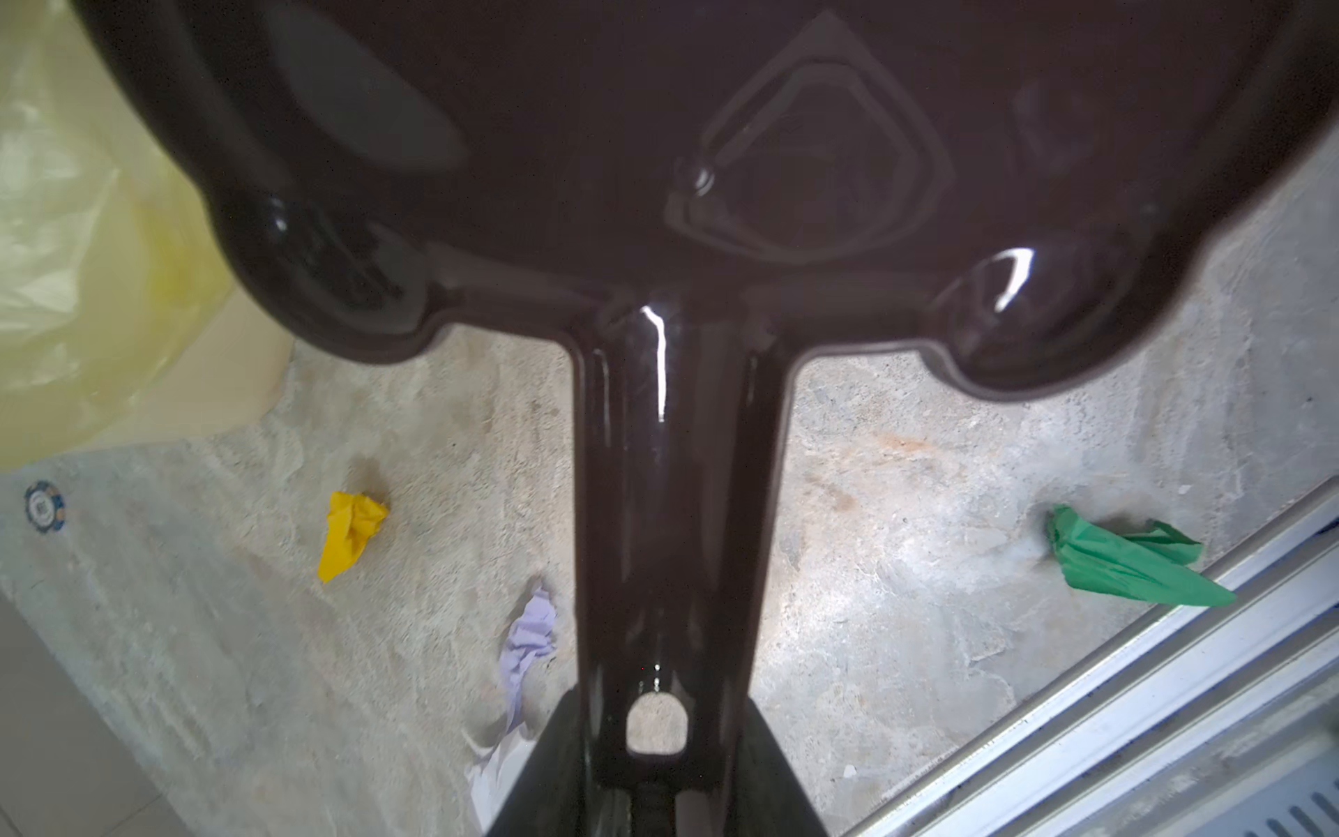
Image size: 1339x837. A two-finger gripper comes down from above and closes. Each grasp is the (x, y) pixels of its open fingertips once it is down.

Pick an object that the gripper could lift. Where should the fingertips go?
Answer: [[321, 513], [404, 554]]

